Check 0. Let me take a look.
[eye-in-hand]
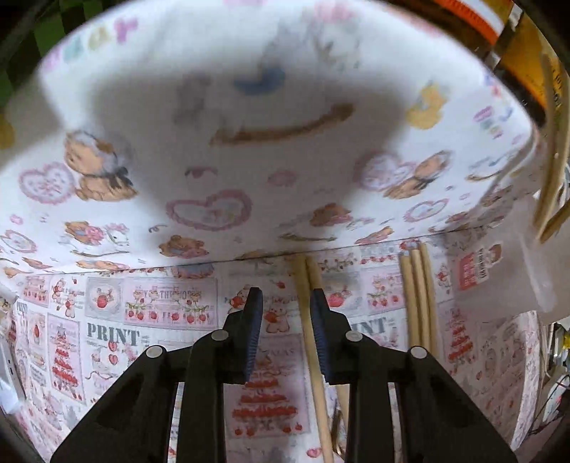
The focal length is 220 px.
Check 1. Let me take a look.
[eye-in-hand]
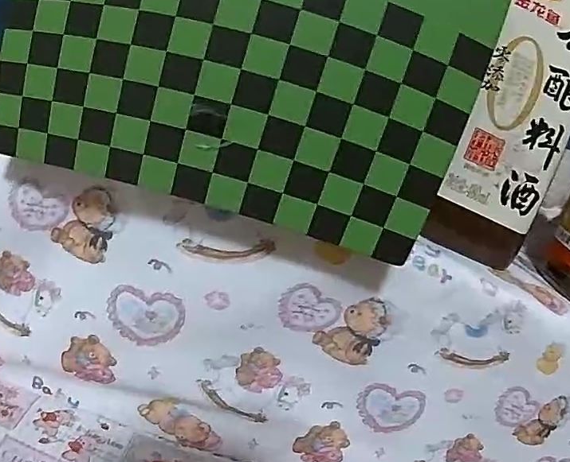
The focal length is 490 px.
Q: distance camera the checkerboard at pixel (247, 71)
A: In camera coordinates, the checkerboard at pixel (247, 71) has a depth of 6.4 inches.
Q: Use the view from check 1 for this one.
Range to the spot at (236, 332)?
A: Along the camera's viewing axis, the spot at (236, 332) is 8.8 inches out.
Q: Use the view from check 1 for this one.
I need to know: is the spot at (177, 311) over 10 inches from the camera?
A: no
